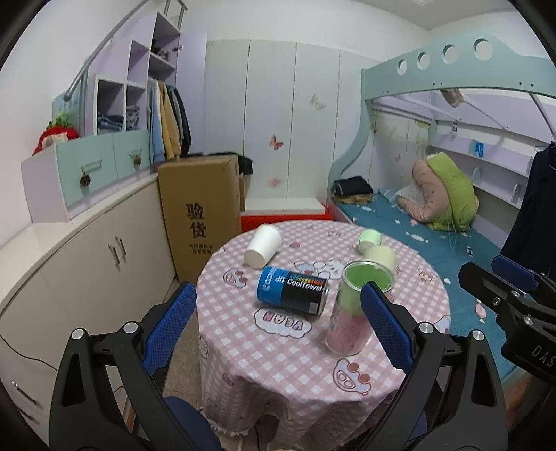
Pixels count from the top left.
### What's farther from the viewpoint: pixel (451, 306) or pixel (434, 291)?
Pixel (451, 306)

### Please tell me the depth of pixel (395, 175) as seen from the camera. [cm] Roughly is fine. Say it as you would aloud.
One hundred ninety-one centimetres

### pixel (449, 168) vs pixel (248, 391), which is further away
Pixel (449, 168)

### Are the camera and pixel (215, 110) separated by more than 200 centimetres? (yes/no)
No

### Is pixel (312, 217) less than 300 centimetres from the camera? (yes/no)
Yes

